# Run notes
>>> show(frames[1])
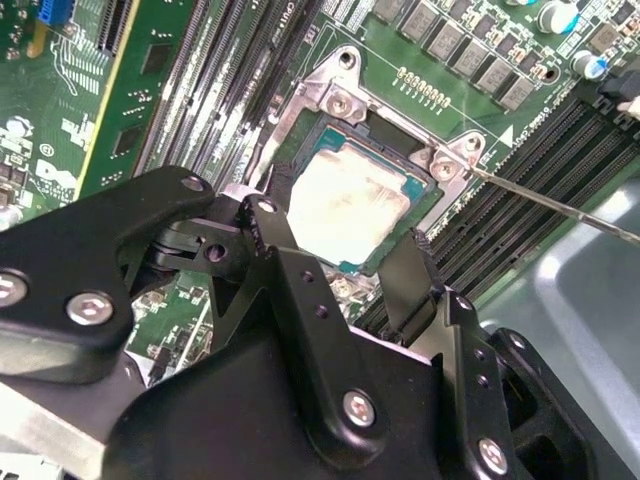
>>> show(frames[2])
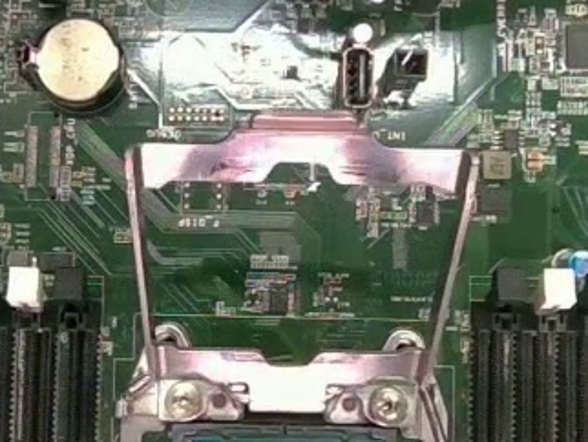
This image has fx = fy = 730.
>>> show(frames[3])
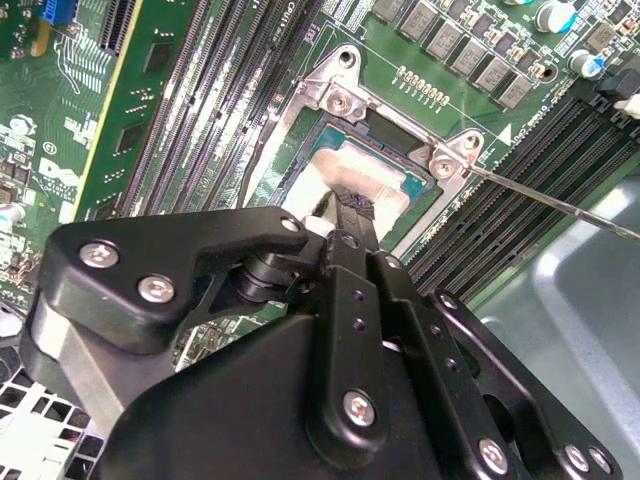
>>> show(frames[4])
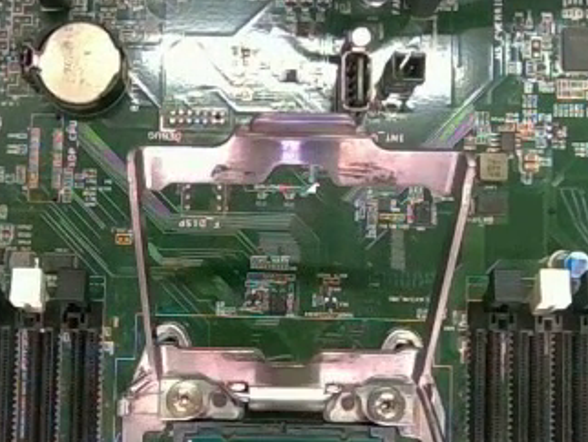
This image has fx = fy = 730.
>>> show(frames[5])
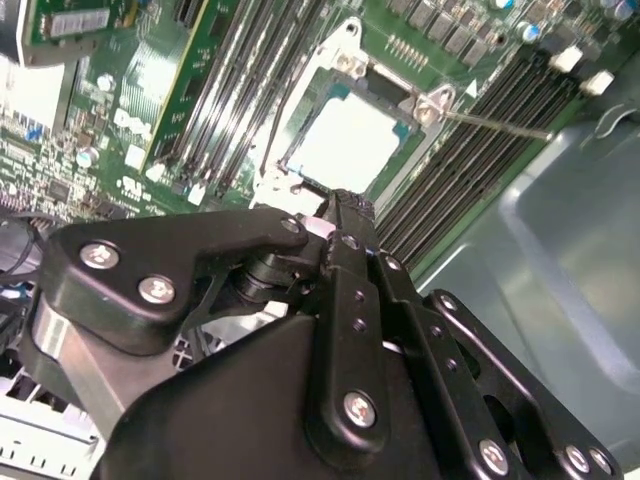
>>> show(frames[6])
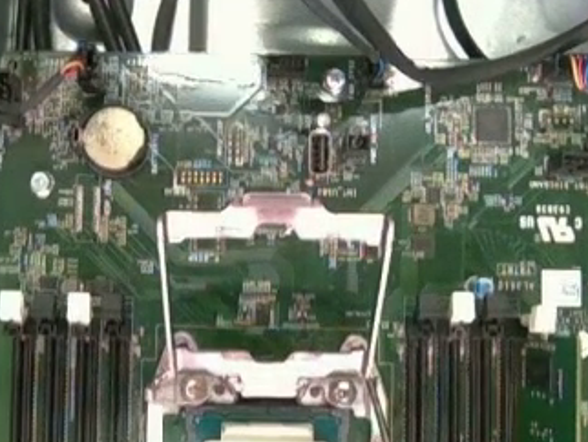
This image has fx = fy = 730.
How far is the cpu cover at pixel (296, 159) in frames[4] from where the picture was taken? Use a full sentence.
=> The cpu cover at pixel (296, 159) in frames[4] lies at roughly 0.167 m from the camera.
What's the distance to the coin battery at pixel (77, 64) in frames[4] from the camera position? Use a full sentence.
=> The image puts the coin battery at pixel (77, 64) in frames[4] at a depth of 0.171 m.
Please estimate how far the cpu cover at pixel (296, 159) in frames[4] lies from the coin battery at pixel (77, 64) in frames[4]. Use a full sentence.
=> The distance separating the cpu cover at pixel (296, 159) in frames[4] and the coin battery at pixel (77, 64) in frames[4] is roughly 0.057 m.
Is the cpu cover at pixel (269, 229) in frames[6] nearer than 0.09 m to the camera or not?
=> no
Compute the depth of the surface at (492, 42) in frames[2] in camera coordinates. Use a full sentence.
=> The depth of the surface at (492, 42) in frames[2] is 0.181 m.
